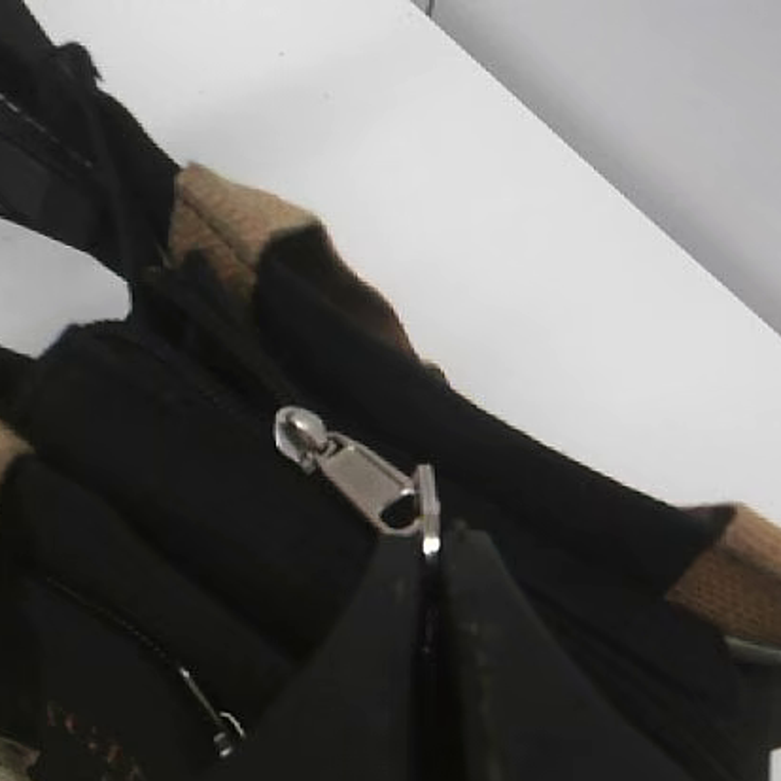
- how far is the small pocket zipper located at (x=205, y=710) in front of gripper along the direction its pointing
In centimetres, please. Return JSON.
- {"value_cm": 3.2}
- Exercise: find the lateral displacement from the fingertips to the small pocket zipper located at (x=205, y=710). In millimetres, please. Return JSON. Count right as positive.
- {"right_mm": -41}
